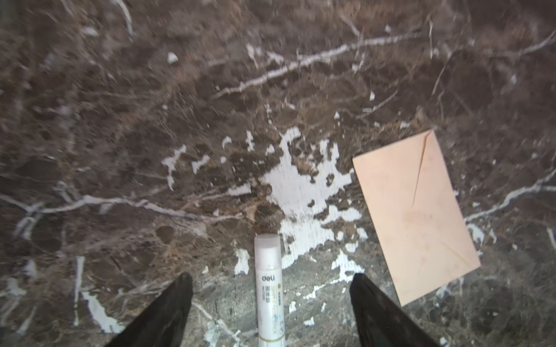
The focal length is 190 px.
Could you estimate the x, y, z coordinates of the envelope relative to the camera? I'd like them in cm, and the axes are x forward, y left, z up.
[22.2, -17.9, -7.9]
